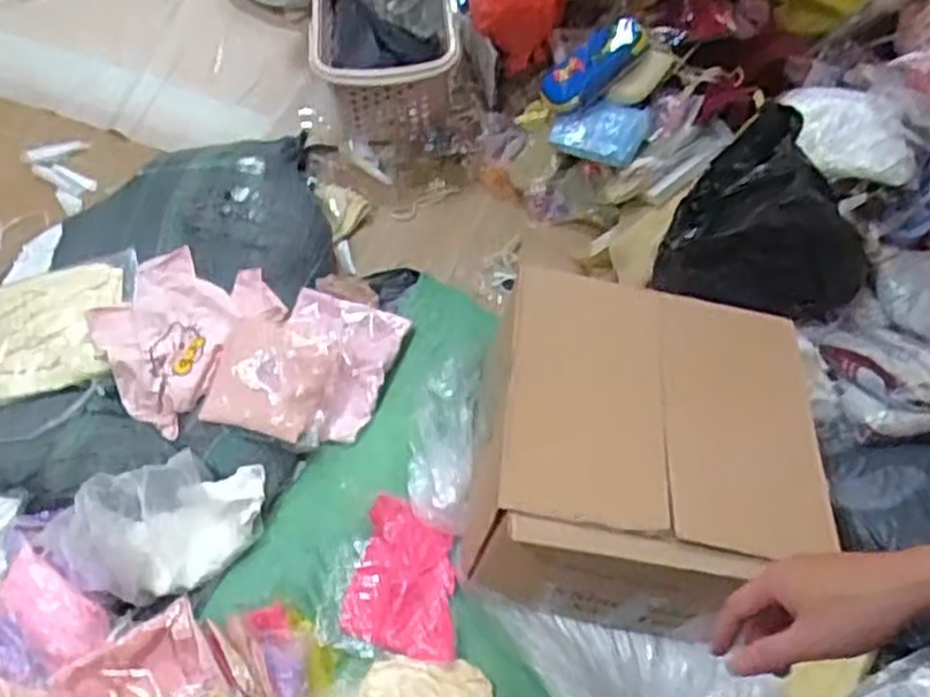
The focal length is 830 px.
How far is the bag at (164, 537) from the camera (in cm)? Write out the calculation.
Opposite edges: (35, 542), (265, 478)
Actual span ~ 36.1 cm
Span in pixels = sqrt((265 - 35)**2 + (542 - 478)**2) = 239 px
Distance = focal length * actual span / span in pixels = 830 * 36.1 / 239 = 125.4 cm
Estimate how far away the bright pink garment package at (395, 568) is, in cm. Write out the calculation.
Opposite edges: (395, 495), (395, 654)
Actual span ~ 23.2 cm
Span in pixels = 654 - 495 = 159 px
Distance = focal length * actual span / span in pixels = 830 * 23.2 / 159 = 121.1 cm
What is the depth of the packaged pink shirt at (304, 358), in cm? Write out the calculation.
Opposite edges: (223, 345), (379, 397)
Actual span ~ 28.1 cm
Span in pixels = sqrt((379 - 223)**2 + (397 - 345)**2) = 164 px
Distance = focal length * actual span / span in pixels = 830 * 28.1 / 164 = 142.2 cm
